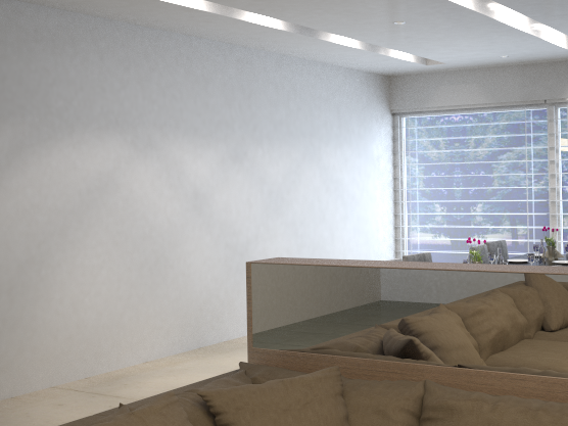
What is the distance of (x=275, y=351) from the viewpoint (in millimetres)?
3363

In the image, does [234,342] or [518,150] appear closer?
[234,342]

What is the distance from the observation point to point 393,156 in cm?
1028

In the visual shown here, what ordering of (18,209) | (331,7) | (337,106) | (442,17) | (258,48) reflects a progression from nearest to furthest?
1. (18,209)
2. (331,7)
3. (442,17)
4. (258,48)
5. (337,106)

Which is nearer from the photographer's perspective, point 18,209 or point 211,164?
point 18,209

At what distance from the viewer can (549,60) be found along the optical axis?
29.9 ft

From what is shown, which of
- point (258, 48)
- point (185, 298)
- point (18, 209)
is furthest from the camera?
point (258, 48)

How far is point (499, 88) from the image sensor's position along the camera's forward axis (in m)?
9.49

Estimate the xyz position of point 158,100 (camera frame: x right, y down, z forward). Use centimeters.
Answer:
(-95, -86, 686)

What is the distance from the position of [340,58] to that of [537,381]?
618 cm

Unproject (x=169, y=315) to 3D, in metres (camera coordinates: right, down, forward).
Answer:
(-0.88, 0.78, 6.98)

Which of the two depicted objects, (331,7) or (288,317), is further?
(331,7)

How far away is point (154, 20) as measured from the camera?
6.50 metres

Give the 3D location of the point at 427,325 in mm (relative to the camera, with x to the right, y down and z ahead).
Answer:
(480, 374, 3032)

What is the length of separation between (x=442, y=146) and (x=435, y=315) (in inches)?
284

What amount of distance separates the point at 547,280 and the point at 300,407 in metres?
0.85

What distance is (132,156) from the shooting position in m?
6.62

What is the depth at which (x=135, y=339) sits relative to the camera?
666 centimetres

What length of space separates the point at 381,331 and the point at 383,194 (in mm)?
6998

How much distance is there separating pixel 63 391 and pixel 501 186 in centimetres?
556

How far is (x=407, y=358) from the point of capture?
308 cm

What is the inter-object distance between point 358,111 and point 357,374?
660 cm

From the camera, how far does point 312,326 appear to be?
10.7 feet
